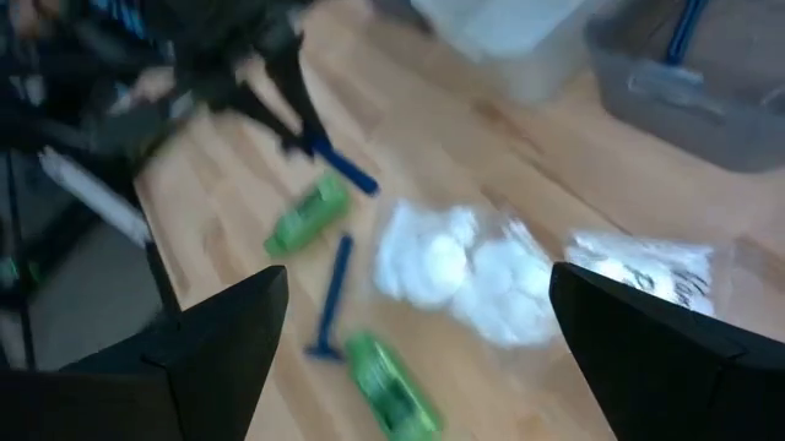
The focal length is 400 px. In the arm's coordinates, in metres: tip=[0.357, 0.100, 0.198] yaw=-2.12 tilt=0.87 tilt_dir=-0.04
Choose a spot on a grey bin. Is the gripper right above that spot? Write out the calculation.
Grey bin: pixel (707, 103)
Spot straight below the gripper: (554, 338)
Error right in the picture ≈ 0.105 m
Error up in the picture ≈ 0.114 m
Picture right, in the arm's axes = (cos(yaw), sin(yaw)) = (cos(-2.12), sin(-2.12)) = (-0.522, -0.853)
Picture up, in the arm's axes = (-sin(yaw), cos(yaw)) = (0.853, -0.522)
Move = error right · picture right + error up · picture up = 0.105 · (-0.522, -0.853) + 0.114 · (0.853, -0.522) = (0.042, -0.149) m
New position = tip + move = (0.357, 0.100) + (0.042, -0.149) = (0.399, -0.049) m
Length of the move = √(0.042² + (-0.149)²) = 0.155 m
Lined up (within 0.02 m)? 0.155 ≥ 0.02, so no
